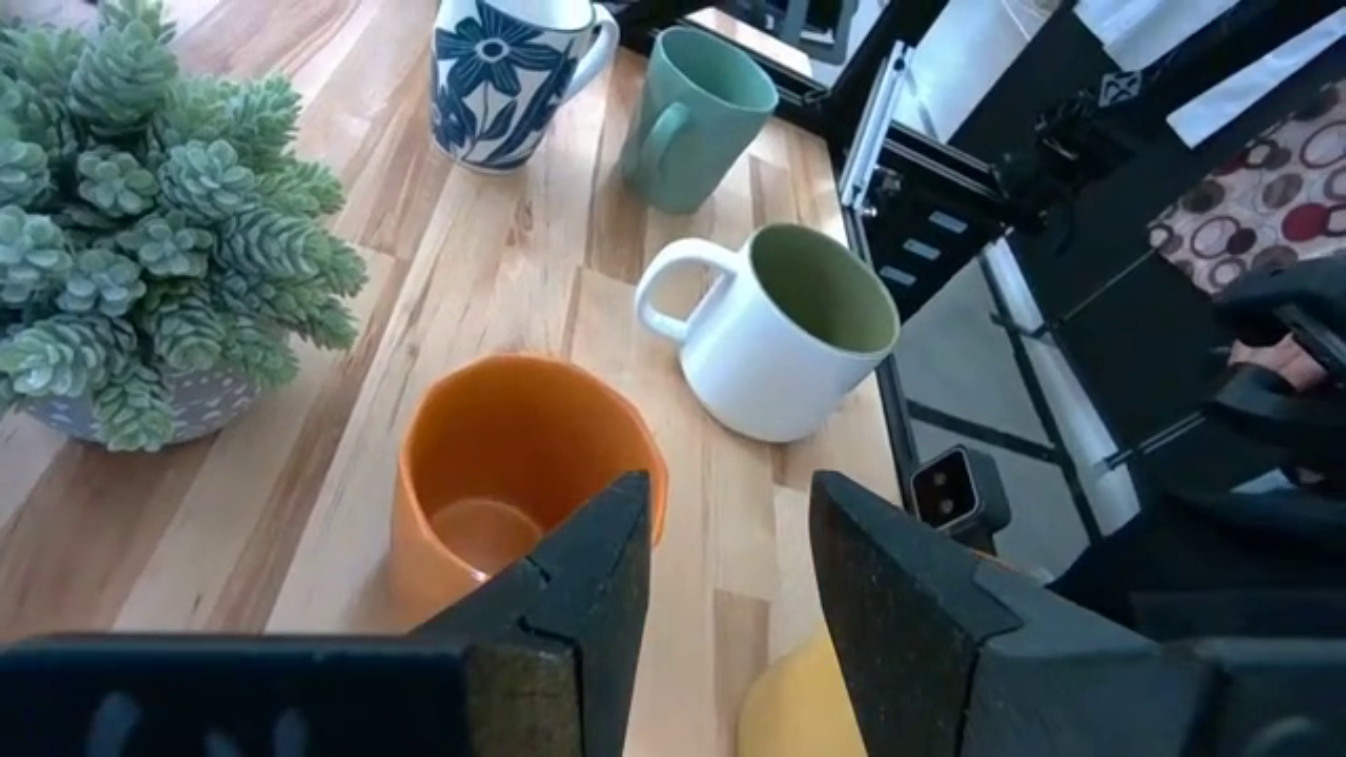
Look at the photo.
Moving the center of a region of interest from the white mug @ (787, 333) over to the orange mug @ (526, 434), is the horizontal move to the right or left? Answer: left
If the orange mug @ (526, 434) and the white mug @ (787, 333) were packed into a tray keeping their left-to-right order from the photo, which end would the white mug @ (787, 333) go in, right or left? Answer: right
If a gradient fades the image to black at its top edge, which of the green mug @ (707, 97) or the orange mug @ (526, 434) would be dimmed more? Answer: the green mug
